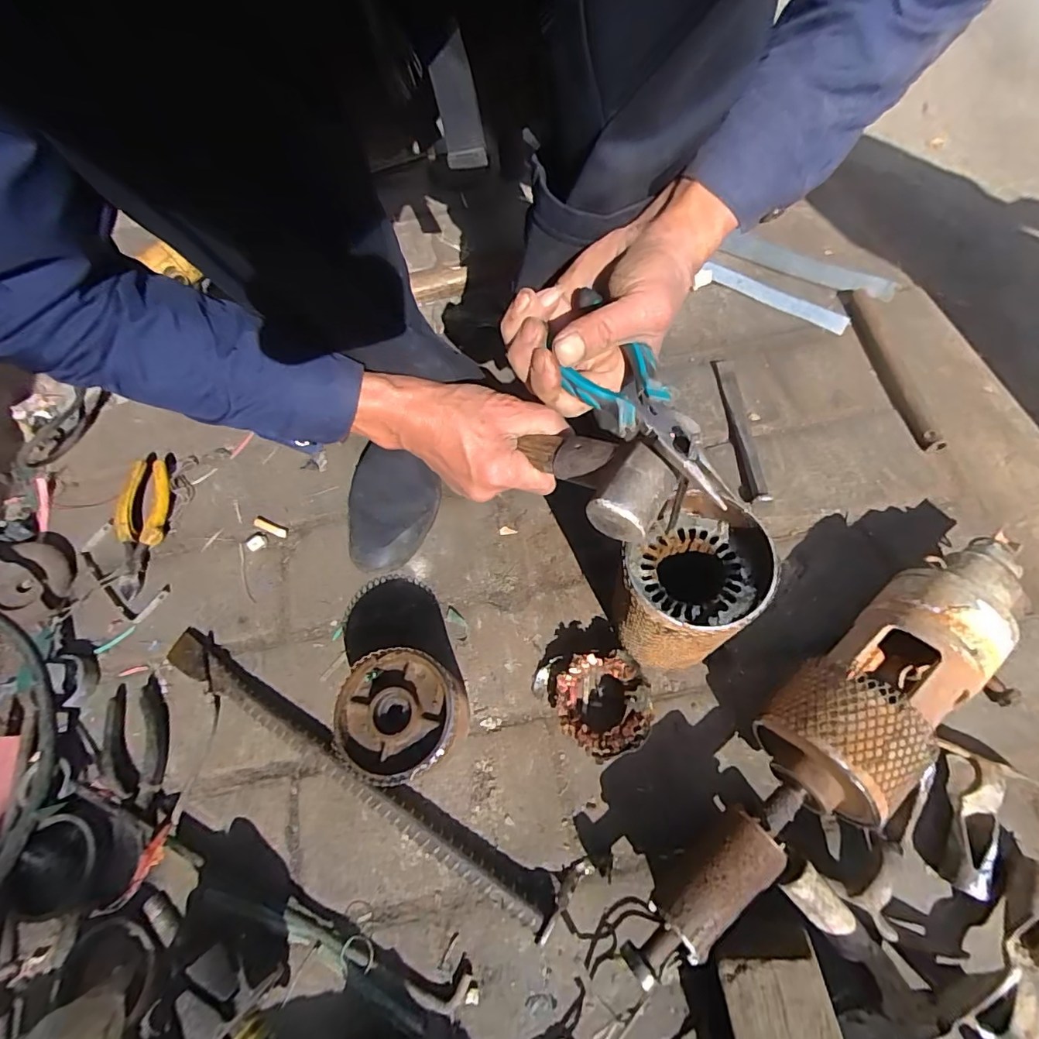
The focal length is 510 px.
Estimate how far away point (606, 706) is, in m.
0.436
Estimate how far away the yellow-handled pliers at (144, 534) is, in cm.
58.0
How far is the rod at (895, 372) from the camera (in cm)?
62.3
